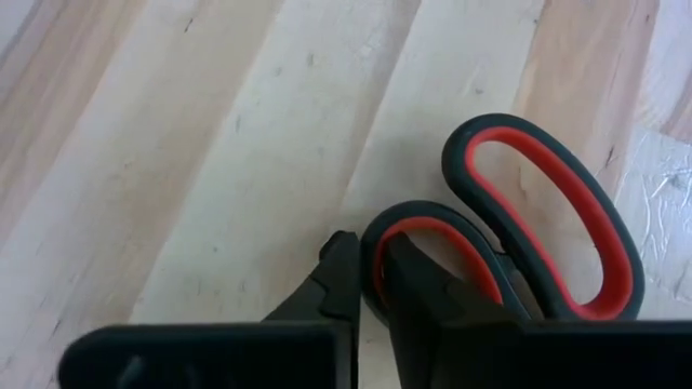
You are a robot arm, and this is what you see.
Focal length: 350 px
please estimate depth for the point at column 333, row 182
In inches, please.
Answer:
It's roughly 4 in from the lens.
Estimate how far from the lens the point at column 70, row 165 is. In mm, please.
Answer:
About 106 mm.
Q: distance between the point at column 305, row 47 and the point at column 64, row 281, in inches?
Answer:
Estimated: 4 in.
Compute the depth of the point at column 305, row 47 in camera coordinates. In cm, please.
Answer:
The camera is 12 cm from the point at column 305, row 47.
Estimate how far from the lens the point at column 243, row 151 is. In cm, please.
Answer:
Its depth is about 11 cm.
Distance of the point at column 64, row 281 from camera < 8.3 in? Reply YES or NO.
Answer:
YES.
